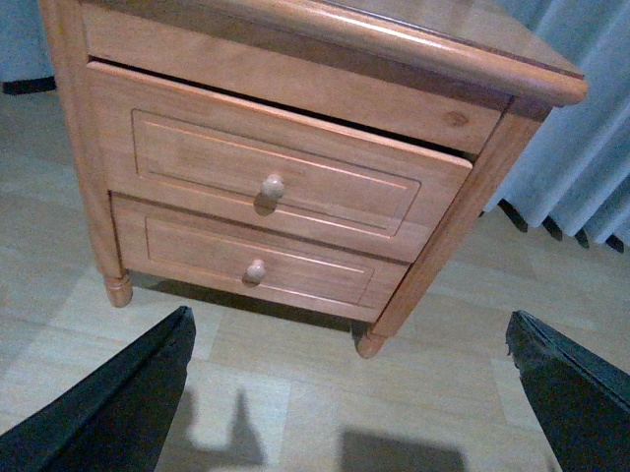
**Compared with panning left, does panning the camera right carry less or more chance of the nightstand @ (x=472, y=206) blocking the middle of the view?**
More.

**Suppose a sheet of paper hides the photo's right half. Would most of the drawer @ (x=178, y=147) be hidden?**
No.

**If you stood in front of the camera facing into its lens, which hand would be on the side of the drawer @ (x=178, y=147): right or left?**
Right.

**A crop window starts centred on the image; to bring it closer to the nightstand @ (x=472, y=206), should it slide left or right?**
Right.

